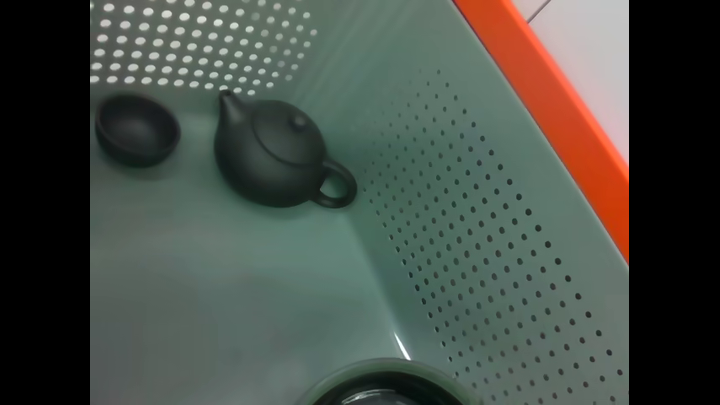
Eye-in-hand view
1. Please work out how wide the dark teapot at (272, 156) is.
0.090 metres.
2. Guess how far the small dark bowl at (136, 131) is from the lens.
0.316 metres.
